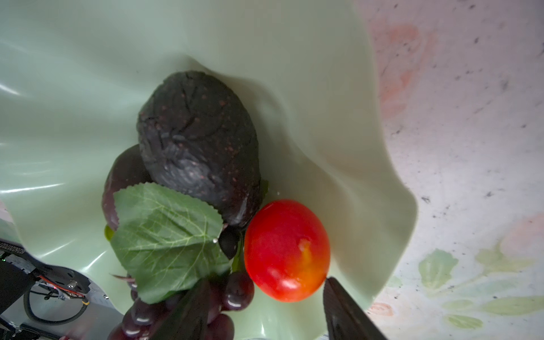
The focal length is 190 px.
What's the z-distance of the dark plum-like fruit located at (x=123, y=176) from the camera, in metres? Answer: ~0.105 m
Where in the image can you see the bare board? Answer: I can't find the bare board in this picture.
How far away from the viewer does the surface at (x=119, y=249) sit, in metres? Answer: ~0.113 m
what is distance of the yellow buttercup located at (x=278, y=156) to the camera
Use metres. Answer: I'd need a view that shows the yellow buttercup, and this one doesn't.
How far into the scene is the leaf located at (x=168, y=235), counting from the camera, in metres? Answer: ~0.106 m
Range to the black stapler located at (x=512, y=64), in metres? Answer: No black stapler in view, so I can't say.
